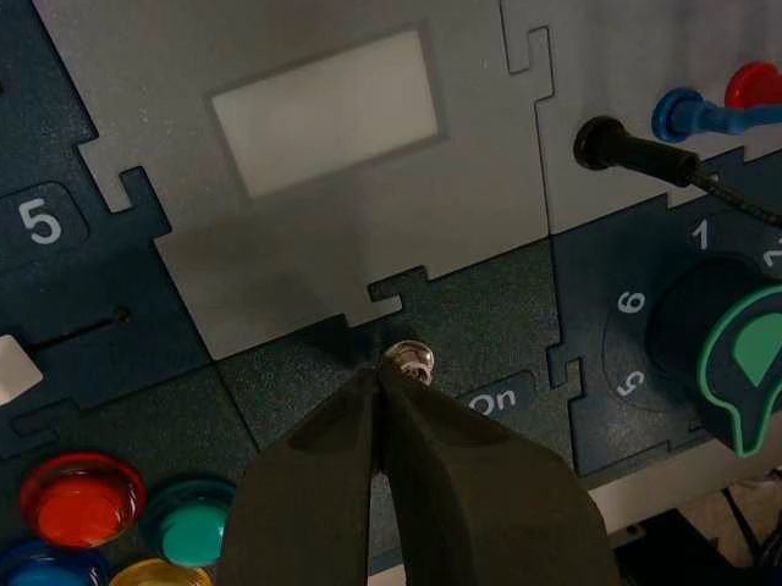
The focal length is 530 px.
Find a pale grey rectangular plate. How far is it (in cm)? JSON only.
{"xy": [326, 110], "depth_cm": 12.1}
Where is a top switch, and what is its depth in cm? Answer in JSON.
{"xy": [411, 357], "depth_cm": 15.1}
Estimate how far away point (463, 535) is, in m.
0.07
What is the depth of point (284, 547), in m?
0.07
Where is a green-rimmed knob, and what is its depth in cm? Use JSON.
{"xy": [754, 354], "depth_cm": 15.5}
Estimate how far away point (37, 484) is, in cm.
14.2
